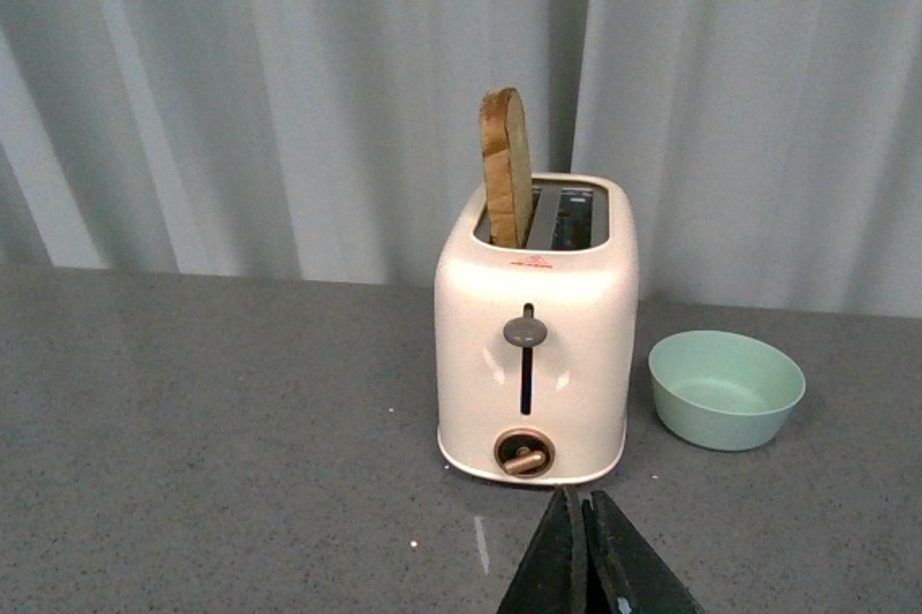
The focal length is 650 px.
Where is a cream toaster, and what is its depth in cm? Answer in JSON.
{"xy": [535, 321], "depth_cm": 35.3}
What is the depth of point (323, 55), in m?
0.588
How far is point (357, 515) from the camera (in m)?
0.426
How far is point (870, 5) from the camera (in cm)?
54.3
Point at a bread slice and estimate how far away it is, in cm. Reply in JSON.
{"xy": [503, 115], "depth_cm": 39.3}
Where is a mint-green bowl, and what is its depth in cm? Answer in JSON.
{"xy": [729, 389], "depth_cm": 56.0}
